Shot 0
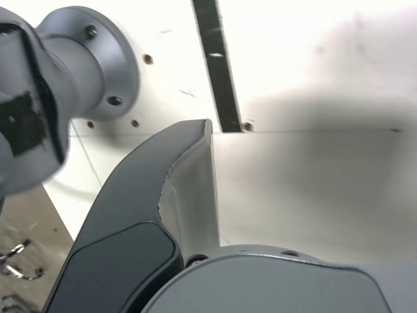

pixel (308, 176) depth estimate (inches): 10.7
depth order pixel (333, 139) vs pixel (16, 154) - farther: pixel (333, 139)
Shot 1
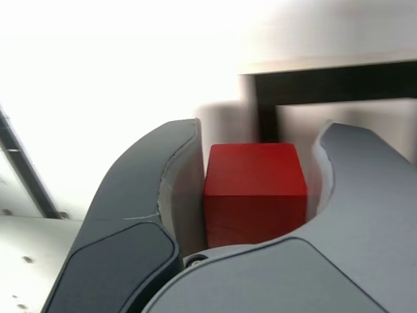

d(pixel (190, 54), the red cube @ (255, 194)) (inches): 3.2
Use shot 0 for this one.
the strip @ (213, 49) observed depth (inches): 9.5
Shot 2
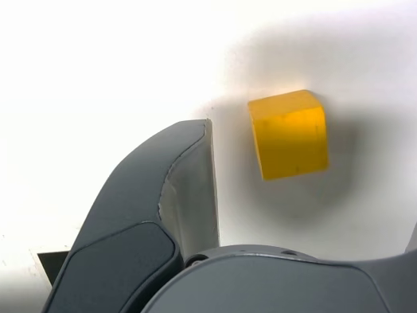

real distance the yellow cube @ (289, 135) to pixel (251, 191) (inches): 3.0
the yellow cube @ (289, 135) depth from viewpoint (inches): 7.0
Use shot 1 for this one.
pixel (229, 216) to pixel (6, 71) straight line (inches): 6.7
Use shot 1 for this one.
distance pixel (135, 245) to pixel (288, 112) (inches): 4.5
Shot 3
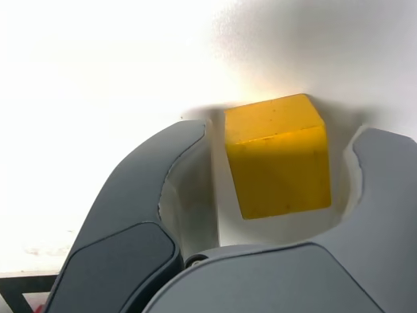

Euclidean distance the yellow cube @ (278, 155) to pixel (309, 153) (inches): 0.5
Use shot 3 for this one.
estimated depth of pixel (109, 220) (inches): 3.1
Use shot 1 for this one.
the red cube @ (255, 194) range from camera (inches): 4.5
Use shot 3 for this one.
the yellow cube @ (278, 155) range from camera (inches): 4.8
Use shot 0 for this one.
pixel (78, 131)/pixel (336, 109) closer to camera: pixel (336, 109)
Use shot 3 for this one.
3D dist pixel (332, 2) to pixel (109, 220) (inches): 5.0
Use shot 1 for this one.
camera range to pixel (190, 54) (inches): 6.2
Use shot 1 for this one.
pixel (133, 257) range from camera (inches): 2.7
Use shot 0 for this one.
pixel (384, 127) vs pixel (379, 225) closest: pixel (384, 127)
